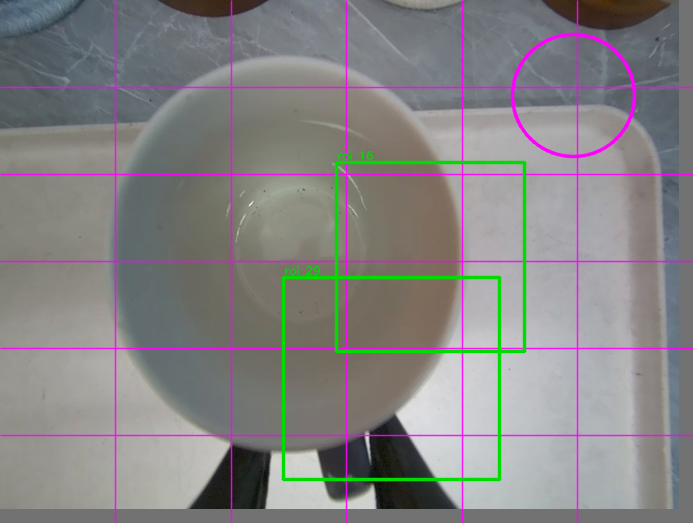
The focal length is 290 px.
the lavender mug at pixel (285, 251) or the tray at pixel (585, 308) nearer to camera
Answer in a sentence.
Looking at the lavender mug at pixel (285, 251) and the tray at pixel (585, 308), what sits nearer the lens is the lavender mug.
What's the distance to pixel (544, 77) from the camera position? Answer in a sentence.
By my estimate, pixel (544, 77) is 16.8 cm from the camera.
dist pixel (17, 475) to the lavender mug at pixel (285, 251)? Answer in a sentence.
The estimated distance from the lavender mug at pixel (285, 251) to pixel (17, 475) is 17.8 cm.
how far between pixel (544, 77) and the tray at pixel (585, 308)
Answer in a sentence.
Measured point to point, pixel (544, 77) and the tray at pixel (585, 308) are 12.4 cm apart.
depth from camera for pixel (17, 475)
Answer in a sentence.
By my estimate, pixel (17, 475) is 14.0 cm from the camera.
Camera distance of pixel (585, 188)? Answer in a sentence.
The photo places pixel (585, 188) at a depth of 16.8 cm.
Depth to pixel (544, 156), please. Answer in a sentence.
Measured from the camera, pixel (544, 156) is 16.5 cm away.
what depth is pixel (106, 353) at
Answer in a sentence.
From the lens, pixel (106, 353) is about 14.4 cm away.
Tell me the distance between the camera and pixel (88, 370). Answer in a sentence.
From the viewpoint of this photo, pixel (88, 370) is 14.3 cm away.
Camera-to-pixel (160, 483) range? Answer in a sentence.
The range from the camera to pixel (160, 483) is 14.8 cm.
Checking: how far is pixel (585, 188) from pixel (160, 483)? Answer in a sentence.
Pixel (160, 483) lies at a distance from pixel (585, 188) of about 27.6 cm.
